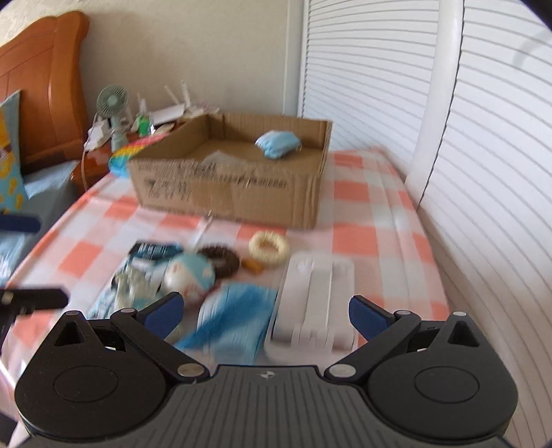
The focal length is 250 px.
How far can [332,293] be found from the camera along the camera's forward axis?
0.703 feet

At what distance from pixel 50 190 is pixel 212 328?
0.750 meters

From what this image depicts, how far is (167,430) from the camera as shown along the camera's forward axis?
0.113 ft

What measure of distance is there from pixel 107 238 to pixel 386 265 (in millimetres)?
355

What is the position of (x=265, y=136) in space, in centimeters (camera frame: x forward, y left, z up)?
(41.0, 0.3, 16.9)

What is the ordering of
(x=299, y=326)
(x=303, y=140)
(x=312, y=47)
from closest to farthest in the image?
(x=299, y=326) < (x=303, y=140) < (x=312, y=47)

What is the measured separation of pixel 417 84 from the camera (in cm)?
35.4

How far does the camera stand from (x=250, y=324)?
0.586ft

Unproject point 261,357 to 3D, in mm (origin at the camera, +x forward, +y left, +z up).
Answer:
(191, 5, -97)

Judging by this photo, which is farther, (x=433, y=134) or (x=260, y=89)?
(x=260, y=89)

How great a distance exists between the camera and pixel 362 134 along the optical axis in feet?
1.936

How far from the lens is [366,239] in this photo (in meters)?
0.297

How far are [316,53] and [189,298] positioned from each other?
905 mm

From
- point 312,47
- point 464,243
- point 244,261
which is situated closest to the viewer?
point 244,261

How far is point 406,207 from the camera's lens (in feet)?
1.146

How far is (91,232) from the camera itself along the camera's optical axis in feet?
1.017

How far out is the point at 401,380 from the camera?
1.86 inches

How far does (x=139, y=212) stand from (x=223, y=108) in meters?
0.796

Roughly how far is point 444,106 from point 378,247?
245 millimetres

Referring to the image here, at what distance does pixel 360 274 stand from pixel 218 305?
0.492ft

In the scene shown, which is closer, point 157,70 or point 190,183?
point 190,183

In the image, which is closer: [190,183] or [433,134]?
[190,183]

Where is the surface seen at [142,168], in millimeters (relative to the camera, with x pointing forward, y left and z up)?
(296, 162, 89)
